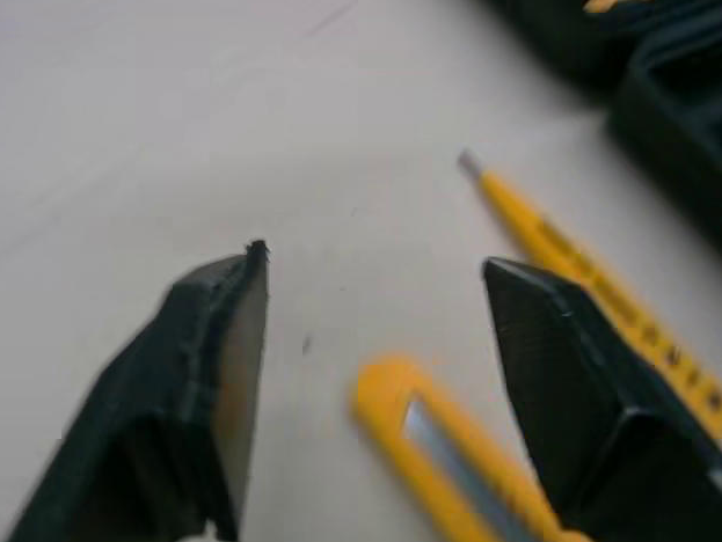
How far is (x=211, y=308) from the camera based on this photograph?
0.066 m

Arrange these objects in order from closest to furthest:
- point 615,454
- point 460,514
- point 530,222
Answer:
point 615,454 → point 460,514 → point 530,222

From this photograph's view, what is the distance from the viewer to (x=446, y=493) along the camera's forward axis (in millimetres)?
125

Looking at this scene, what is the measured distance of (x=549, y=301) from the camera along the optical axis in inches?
2.81

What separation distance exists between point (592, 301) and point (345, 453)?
88 millimetres

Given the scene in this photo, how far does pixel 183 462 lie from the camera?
5.9 centimetres

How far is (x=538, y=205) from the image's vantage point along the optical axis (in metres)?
0.174

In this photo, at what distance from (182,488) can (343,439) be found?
0.078 metres

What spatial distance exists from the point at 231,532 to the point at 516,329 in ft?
0.191

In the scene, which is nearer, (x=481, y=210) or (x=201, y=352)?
(x=201, y=352)

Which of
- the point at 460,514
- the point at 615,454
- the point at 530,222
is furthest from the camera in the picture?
the point at 530,222

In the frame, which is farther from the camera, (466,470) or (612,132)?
(612,132)

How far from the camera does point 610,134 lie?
19.0cm

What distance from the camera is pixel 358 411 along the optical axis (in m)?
0.138

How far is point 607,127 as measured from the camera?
19.2 cm

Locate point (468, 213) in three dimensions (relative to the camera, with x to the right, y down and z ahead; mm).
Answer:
(42, -22, 178)

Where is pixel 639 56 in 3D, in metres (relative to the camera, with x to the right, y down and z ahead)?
(0.112, -0.087, 0.183)

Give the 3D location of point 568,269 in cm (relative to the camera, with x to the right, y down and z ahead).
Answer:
(7.1, -0.1, 15.6)

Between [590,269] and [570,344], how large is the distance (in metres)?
0.101

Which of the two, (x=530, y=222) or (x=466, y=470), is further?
(x=530, y=222)

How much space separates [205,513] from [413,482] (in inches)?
3.06

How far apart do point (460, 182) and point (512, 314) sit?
0.112 metres

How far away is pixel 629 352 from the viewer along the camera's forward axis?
0.063 metres
